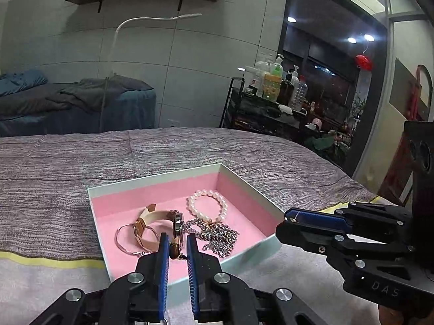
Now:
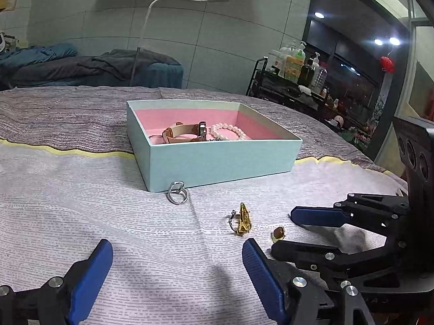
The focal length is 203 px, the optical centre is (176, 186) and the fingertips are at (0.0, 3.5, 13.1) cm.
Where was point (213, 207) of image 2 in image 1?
out of view
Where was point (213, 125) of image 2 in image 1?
[191, 197]
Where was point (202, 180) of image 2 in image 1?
[182, 298]
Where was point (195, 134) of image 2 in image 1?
[171, 222]
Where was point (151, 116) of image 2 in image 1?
[117, 201]
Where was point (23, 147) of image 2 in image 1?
out of view
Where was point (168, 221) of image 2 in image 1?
out of view
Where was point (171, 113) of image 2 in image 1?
[141, 194]
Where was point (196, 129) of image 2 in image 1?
[171, 217]
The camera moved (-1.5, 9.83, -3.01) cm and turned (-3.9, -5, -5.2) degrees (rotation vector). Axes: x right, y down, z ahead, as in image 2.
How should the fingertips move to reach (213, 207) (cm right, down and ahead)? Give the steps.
In image 1: out of view, so can't triangulate
Depth by eye ≈ 17.8 cm
Right of the camera = (x − centre x) × depth ÷ focal length = (213 − 176) × 17.8 ÷ 203 = 3.2 cm
Down from the camera = (y − centre y) × depth ÷ focal length = (207 − 186) × 17.8 ÷ 203 = 1.8 cm
Offset = (right, down, depth) − fingertips = (3.2, 1.8, 17.8) − (0.0, 3.5, 13.1) = (3.2, -1.7, 4.7) cm
Is that point where the fingertips would close? no
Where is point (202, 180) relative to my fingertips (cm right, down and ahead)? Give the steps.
In image 1: (182, 298)
Lens distortion: too large to triangulate
Depth by eye ≈ 19.7 cm
Right of the camera = (x − centre x) × depth ÷ focal length = (202 − 176) × 19.7 ÷ 203 = 2.5 cm
Down from the camera = (y − centre y) × depth ÷ focal length = (180 − 186) × 19.7 ÷ 203 = -0.6 cm
Offset = (right, down, depth) − fingertips = (2.5, -0.6, 19.7) − (0.0, 3.5, 13.1) = (2.5, -4.1, 6.6) cm
Is that point where the fingertips would close? no
